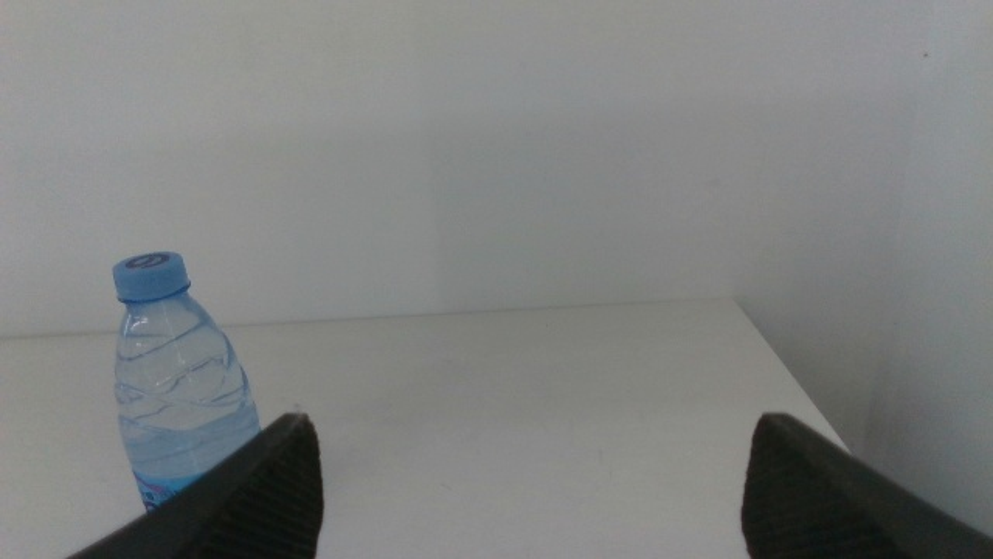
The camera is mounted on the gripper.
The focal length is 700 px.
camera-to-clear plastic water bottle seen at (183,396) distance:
0.341 m
